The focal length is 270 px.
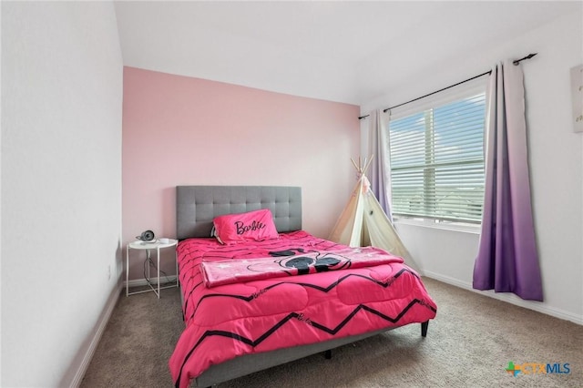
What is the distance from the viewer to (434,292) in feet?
9.06

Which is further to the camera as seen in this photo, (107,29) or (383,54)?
(383,54)

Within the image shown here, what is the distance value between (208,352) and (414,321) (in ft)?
4.32

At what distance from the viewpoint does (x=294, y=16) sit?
255 cm

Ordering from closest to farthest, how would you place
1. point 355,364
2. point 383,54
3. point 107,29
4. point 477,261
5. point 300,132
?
point 355,364, point 107,29, point 477,261, point 383,54, point 300,132

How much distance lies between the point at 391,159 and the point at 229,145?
7.49ft

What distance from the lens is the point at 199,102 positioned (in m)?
3.26

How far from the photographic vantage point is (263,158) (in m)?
3.62

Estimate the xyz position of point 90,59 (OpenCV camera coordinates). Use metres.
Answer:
(-1.26, -0.85, 1.68)

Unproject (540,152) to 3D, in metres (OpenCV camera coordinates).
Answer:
(2.17, -0.36, 2.32)

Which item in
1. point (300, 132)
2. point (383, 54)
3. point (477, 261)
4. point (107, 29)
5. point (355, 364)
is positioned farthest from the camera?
point (300, 132)

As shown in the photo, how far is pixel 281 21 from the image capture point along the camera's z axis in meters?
2.62

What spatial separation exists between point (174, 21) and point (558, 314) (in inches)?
169

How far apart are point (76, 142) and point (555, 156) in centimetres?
347

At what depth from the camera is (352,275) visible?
1.68 meters

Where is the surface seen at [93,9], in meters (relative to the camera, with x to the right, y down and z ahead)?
(-1.28, -1.19, 1.72)

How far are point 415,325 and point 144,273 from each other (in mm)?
2794

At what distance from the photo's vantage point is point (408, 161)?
3.61m

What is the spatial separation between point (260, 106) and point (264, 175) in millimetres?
934

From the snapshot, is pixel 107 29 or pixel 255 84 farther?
pixel 255 84

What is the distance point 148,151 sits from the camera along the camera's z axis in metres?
3.03

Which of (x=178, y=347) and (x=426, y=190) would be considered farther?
(x=426, y=190)

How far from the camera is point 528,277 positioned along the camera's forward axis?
2297mm
